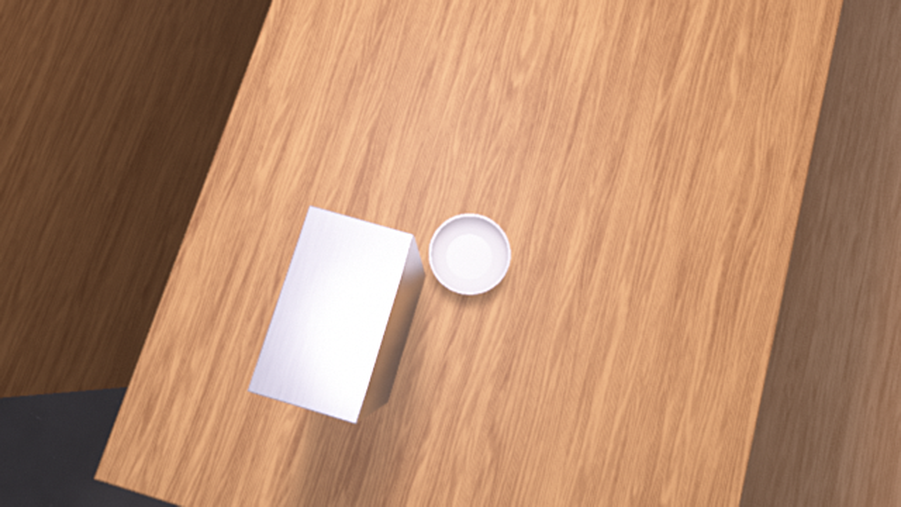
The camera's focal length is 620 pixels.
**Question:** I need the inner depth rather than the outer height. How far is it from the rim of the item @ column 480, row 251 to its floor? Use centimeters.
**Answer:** 2

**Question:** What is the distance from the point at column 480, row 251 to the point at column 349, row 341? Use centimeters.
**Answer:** 27

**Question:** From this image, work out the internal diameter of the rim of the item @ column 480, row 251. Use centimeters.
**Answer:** 8

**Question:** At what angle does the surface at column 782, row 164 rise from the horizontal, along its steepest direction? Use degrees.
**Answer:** 0

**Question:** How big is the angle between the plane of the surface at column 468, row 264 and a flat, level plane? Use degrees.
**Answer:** 0

